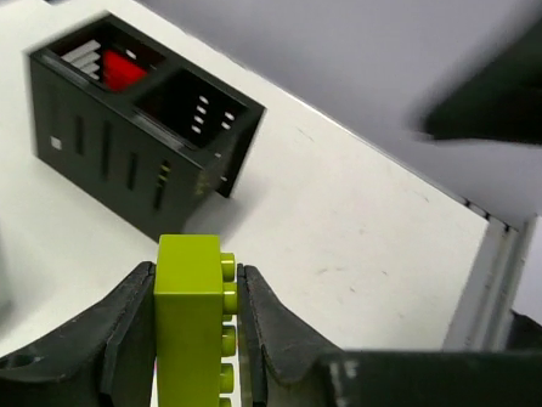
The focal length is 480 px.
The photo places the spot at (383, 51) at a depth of 0.65 m.
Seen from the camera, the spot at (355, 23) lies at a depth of 0.65 m.
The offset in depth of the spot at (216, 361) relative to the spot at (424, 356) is 0.10 m.
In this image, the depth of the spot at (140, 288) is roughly 0.12 m.
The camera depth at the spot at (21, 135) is 0.49 m.
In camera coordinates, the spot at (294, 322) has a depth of 0.10 m.
